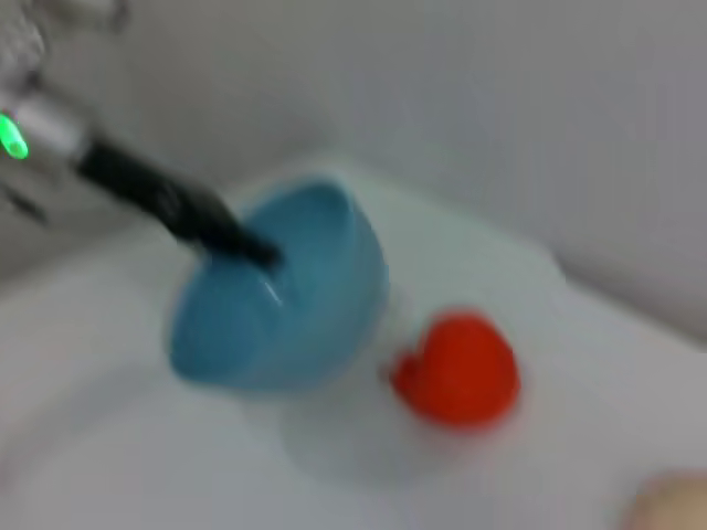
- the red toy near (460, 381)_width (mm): 72
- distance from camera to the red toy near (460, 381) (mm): 399
